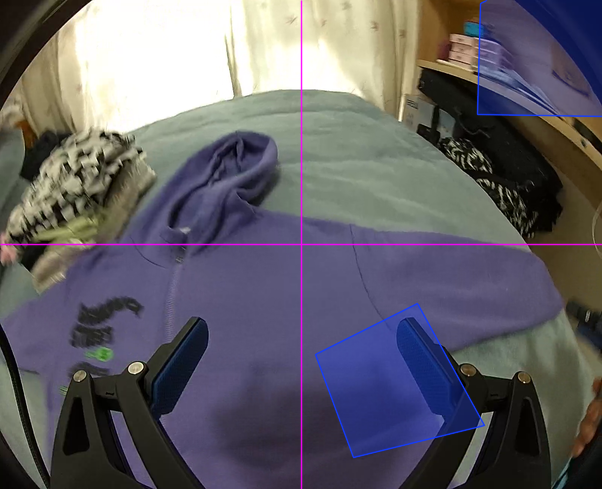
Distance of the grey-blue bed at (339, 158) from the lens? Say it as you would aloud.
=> Forty-five centimetres
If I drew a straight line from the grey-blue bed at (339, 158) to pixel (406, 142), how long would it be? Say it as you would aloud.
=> Twenty-three centimetres
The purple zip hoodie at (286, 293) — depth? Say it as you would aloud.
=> Twenty-five centimetres
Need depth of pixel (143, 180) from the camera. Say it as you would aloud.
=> Forty centimetres
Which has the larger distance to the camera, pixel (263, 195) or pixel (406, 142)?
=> Pixel (406, 142)
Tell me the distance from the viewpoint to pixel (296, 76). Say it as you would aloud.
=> Eighty-eight centimetres
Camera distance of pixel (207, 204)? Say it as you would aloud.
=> Thirty centimetres
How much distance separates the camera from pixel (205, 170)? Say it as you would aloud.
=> Thirty-nine centimetres
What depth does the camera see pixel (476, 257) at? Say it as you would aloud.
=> Twenty-seven centimetres
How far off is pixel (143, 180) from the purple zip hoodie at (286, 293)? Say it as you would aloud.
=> Forty-one centimetres
